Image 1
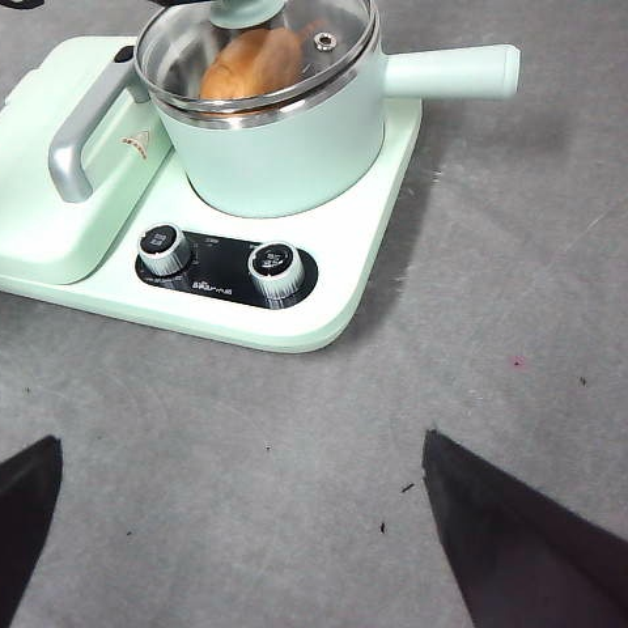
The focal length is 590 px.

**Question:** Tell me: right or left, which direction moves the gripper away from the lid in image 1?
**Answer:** right

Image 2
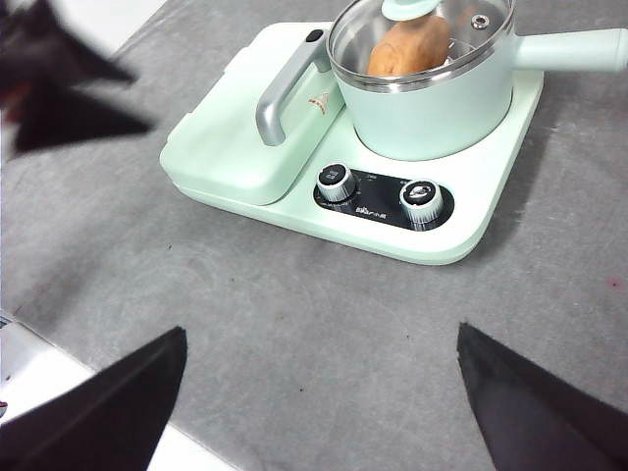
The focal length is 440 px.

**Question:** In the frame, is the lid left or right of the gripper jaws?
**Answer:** right

